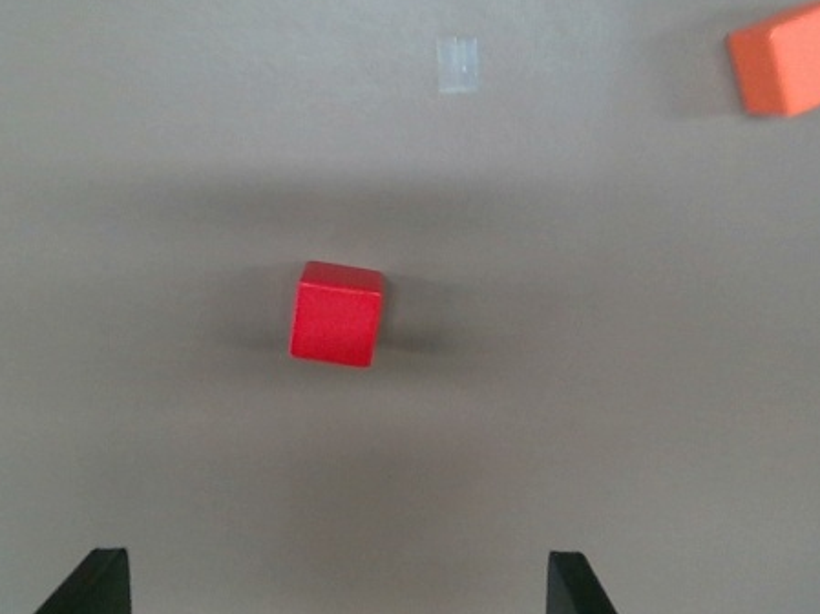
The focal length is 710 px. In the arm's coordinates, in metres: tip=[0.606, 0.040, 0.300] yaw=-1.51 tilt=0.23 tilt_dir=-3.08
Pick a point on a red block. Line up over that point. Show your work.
Red block: pixel (336, 300)
Going straight down, the gripper lands at: (368, 250)
Gap right in the picture ~ -0.018 m
Gap up in the picture ~ -0.018 m
Picture right, in the arm's axes = (cos(yaw), sin(yaw)) = (cos(-1.51), sin(-1.51)) = (0.061, -0.998)
Picture up, in the arm's axes = (-sin(yaw), cos(yaw)) = (0.998, 0.061)
Move = gap right * picture right + gap up * picture up = -0.018 * (0.061, -0.998) + (-0.018) * (0.998, 0.061) = (-0.019, 0.017) m
New position = tip + move = (0.606, 0.040) + (-0.019, 0.017) = (0.587, 0.057) m
Length of the move = sqrt((-0.019)**2 + 0.017**2) = 0.025 m
Lined up before the move (within 0.02 m)? 0.025 >= 0.02, so no
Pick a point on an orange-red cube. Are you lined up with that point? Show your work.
Orange-red cube: pixel (808, 55)
Going straight down, the gripper lands at: (368, 250)
Gap right in the picture ~ 0.239 m
Gap up in the picture ~ 0.115 m
Picture right, in the arm's axes = (cos(yaw), sin(yaw)) = (cos(-1.51), sin(-1.51)) = (0.061, -0.998)
Picture up, in the arm's axes = (-sin(yaw), cos(yaw)) = (0.998, 0.061)
Move = gap right * picture right + gap up * picture up = 0.239 * (0.061, -0.998) + 0.115 * (0.998, 0.061) = (0.129, -0.232) m
New position = tip + move = (0.606, 0.040) + (0.129, -0.232) = (0.735, -0.192) m
Length of the move = sqrt(0.129**2 + (-0.232)**2) = 0.265 m
Lined up (within 0.02 m)? 0.265 >= 0.02, so no
